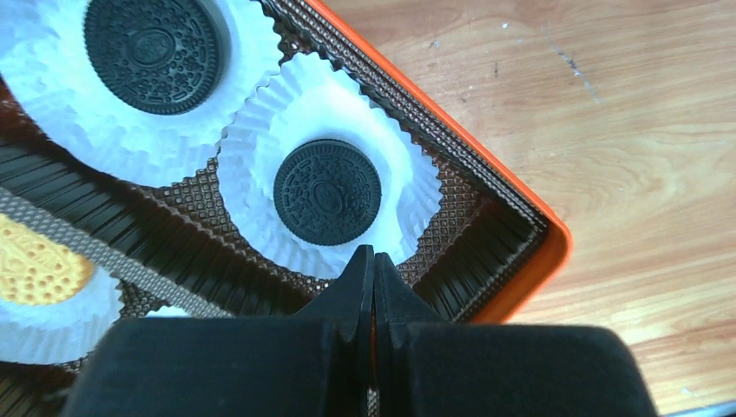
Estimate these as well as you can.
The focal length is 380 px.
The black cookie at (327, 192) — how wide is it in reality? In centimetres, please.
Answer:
Close to 4.5 cm.
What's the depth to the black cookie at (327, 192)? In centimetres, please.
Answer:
Approximately 16.0 cm.
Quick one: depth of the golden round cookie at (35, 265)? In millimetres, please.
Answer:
I'd estimate 155 mm.
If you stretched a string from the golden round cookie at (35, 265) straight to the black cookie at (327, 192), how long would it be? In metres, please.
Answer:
I get 0.126 m.
